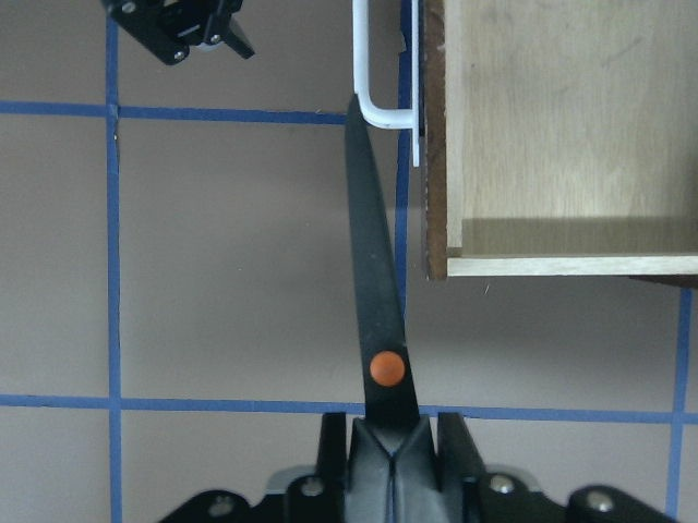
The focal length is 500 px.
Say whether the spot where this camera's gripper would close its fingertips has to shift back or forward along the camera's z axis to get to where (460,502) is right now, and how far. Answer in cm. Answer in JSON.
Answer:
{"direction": "back", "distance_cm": 3.7}

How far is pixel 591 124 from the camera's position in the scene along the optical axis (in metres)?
0.295

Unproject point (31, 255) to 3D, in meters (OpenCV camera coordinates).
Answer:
(-0.271, -0.004, 0.422)

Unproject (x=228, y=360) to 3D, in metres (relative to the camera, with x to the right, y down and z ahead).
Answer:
(-0.106, 0.084, 0.427)

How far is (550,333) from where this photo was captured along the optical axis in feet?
1.392

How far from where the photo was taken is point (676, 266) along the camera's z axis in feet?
0.819

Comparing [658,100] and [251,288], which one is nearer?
[658,100]

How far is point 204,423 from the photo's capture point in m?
0.431

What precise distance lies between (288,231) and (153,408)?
0.625 ft

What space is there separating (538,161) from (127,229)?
12.74 inches

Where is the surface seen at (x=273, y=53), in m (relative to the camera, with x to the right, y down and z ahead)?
(-0.066, -0.168, 0.410)

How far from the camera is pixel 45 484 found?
1.428ft

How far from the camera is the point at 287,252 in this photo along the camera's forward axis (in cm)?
42.1

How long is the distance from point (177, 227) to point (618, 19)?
345 mm

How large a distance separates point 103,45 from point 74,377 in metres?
0.279

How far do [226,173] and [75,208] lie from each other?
129 millimetres

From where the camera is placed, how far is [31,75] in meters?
0.413

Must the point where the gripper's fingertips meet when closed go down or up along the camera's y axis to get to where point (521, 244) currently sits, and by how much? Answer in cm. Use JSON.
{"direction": "up", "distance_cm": 6.8}

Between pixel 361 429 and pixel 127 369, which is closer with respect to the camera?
pixel 361 429

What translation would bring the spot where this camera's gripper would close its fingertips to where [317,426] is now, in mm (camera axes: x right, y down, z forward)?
(-42, 83, 270)

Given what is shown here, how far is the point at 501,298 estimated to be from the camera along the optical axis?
1.386ft

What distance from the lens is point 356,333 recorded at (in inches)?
16.74

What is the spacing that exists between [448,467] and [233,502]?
59mm

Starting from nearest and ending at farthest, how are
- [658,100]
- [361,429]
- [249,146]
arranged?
[361,429] < [658,100] < [249,146]

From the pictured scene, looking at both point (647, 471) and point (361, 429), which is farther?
point (647, 471)

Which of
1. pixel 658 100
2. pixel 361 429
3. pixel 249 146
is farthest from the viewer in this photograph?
pixel 249 146

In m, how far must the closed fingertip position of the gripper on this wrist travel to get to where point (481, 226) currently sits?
0.175
